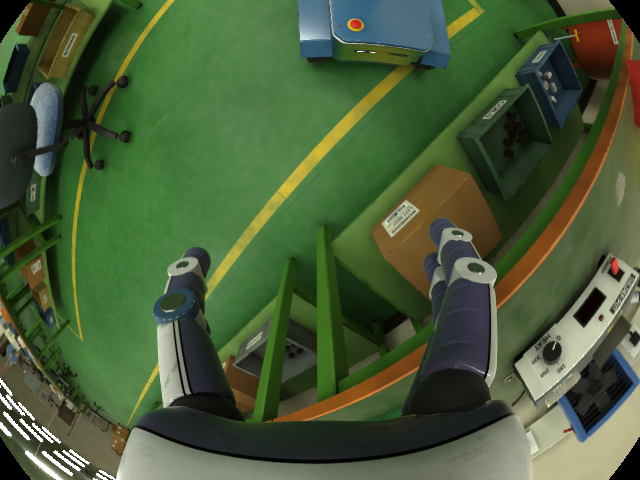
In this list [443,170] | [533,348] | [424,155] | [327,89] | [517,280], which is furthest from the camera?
[327,89]

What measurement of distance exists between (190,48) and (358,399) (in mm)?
1271

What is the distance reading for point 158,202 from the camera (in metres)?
0.922

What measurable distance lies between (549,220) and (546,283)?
8.5 centimetres

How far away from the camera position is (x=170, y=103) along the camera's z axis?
2.387ft

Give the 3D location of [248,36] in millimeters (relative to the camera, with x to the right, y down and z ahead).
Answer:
(-293, -835, 629)

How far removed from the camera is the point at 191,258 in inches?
4.33

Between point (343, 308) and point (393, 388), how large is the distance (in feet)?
3.261

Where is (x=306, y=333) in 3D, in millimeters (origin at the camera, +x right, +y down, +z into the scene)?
(-60, 415, 947)

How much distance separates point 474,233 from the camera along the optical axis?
22.43 inches

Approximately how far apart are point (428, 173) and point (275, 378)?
0.772 m

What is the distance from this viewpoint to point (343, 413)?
25.1 centimetres

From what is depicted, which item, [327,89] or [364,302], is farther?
[364,302]

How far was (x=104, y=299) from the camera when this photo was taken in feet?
4.027

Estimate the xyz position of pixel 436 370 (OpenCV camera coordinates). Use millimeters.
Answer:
(26, 29, 40)

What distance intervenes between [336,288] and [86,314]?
2659 mm

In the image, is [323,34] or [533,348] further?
[323,34]

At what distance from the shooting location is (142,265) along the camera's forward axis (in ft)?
3.538

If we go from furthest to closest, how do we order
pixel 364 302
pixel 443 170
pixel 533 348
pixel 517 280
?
1. pixel 364 302
2. pixel 443 170
3. pixel 533 348
4. pixel 517 280

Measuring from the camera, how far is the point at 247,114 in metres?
0.782

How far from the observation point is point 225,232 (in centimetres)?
99.8

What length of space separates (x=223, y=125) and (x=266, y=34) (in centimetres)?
43.5

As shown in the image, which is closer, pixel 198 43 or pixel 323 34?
pixel 323 34
